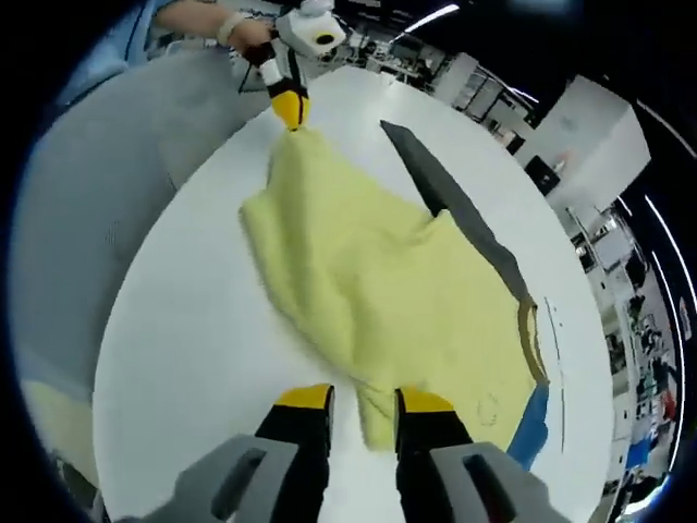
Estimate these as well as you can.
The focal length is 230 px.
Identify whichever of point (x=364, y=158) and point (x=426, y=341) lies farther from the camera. point (x=364, y=158)
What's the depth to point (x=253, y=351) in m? about 0.137 m
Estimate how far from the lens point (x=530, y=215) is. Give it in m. about 0.537 m
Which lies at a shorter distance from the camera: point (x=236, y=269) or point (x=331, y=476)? point (x=331, y=476)
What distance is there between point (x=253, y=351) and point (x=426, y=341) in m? about 0.131 m
